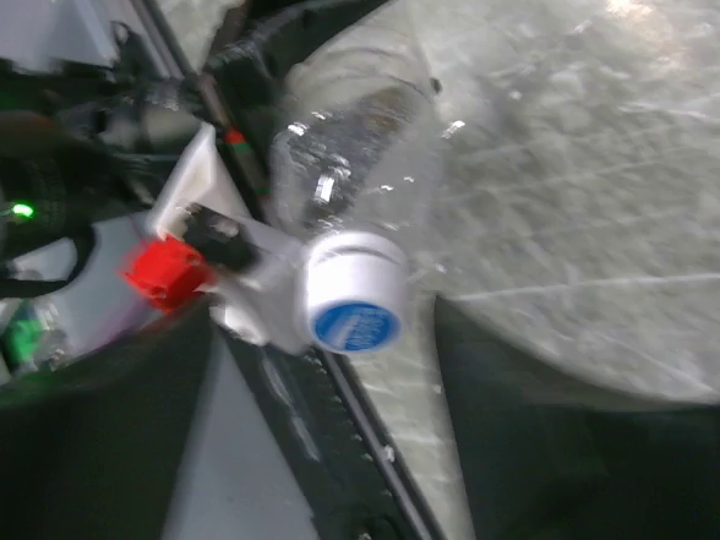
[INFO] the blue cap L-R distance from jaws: 10 mm right
